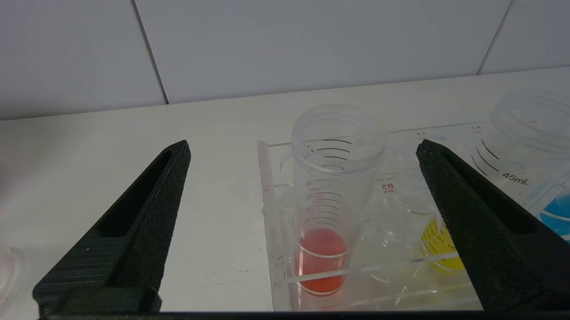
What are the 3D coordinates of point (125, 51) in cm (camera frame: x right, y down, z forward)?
(-16.2, -11.0, 29.6)

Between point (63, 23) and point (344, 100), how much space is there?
293mm

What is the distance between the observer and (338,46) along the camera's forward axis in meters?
0.324

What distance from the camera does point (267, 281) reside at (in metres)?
0.186

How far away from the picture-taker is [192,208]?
9.04 inches

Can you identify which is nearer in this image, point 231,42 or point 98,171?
point 98,171

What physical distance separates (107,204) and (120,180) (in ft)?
0.089

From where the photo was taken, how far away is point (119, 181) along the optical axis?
0.826 ft

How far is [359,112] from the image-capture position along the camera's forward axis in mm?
316

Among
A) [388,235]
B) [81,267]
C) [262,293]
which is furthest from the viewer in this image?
[388,235]

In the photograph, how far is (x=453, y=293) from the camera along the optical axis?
0.175 meters

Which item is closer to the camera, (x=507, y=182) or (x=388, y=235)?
(x=507, y=182)

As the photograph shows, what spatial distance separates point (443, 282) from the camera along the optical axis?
0.179m

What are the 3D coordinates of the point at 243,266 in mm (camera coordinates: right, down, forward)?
(-26, 74, 194)

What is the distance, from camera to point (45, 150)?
0.283 metres

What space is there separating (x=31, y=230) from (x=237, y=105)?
0.215 meters

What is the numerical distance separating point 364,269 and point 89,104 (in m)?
0.338

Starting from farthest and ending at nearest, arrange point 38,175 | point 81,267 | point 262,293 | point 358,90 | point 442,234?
1. point 358,90
2. point 38,175
3. point 262,293
4. point 442,234
5. point 81,267

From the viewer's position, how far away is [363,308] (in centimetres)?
16.9

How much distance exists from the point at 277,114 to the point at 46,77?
0.810ft

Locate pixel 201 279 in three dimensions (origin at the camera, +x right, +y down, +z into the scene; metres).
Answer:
(-0.053, 0.080, 0.188)

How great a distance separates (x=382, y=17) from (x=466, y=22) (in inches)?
4.15

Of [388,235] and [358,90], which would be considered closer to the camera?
[388,235]
